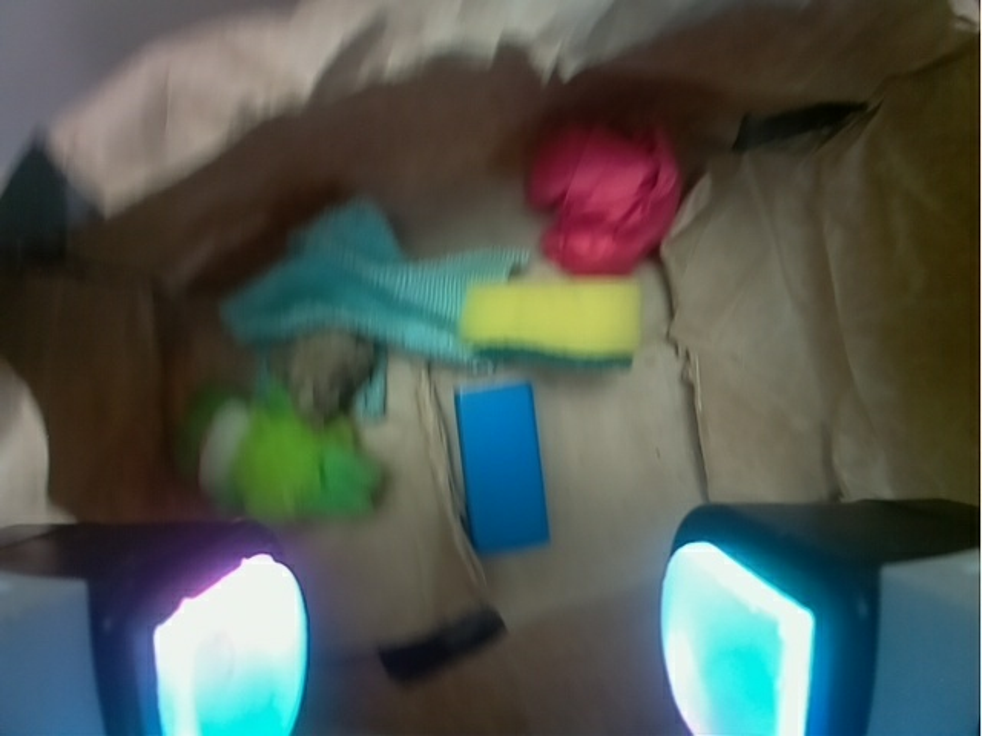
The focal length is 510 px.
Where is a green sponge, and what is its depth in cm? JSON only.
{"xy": [553, 319], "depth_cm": 16.1}
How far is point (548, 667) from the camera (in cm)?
19.4
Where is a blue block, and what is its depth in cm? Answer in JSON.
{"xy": [504, 465], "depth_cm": 19.0}
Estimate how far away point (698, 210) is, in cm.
18.5
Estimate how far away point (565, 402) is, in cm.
20.9
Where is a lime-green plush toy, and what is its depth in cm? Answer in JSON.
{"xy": [284, 453], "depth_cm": 17.6}
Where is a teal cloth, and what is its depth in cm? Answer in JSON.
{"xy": [361, 292], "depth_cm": 17.4}
